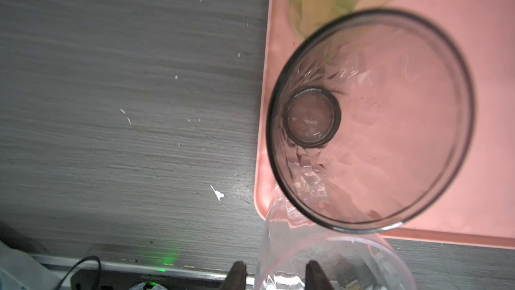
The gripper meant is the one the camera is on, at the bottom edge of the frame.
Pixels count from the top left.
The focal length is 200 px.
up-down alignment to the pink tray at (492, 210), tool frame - 3 inches down
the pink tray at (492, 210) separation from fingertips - 12 inches
